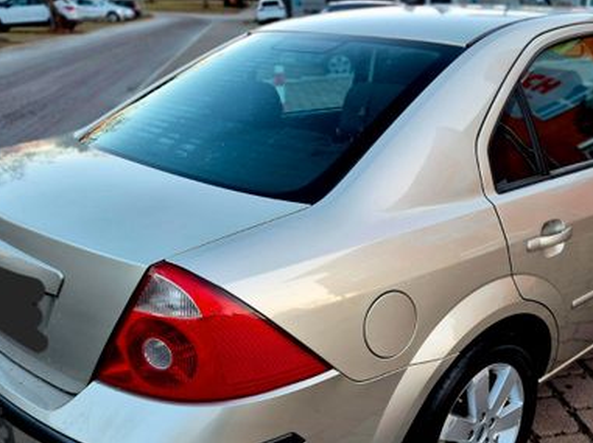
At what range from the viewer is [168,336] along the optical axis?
5.51 feet

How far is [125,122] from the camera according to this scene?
9.18ft

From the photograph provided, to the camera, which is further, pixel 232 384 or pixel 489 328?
pixel 489 328

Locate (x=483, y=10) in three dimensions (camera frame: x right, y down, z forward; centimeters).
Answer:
(78, -88, 293)

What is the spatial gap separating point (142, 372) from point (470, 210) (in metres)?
1.05

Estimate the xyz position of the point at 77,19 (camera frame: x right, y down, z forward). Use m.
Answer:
(-9.39, -8.70, 32.35)

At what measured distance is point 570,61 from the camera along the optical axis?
2.66m

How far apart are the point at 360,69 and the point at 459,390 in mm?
1163

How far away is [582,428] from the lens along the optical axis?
9.28ft

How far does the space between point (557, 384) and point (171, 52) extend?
19332 mm

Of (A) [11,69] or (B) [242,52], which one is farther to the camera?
(A) [11,69]

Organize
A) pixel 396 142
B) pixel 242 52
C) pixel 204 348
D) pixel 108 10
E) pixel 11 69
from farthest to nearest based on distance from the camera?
pixel 108 10, pixel 11 69, pixel 242 52, pixel 396 142, pixel 204 348

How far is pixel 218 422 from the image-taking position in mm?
1647

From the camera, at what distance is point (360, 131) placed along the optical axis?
217 centimetres

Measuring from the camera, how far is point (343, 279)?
69.6 inches

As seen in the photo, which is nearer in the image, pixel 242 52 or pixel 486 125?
pixel 486 125

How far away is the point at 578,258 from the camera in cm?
247

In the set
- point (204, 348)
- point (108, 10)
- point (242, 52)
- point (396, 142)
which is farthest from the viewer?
point (108, 10)

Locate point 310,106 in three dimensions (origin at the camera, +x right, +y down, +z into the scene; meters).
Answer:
(0.05, -0.40, 2.51)

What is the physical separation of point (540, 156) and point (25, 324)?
5.64 ft

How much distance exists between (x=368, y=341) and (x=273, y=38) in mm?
1631

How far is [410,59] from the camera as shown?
7.90 ft

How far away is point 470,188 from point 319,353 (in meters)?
0.76
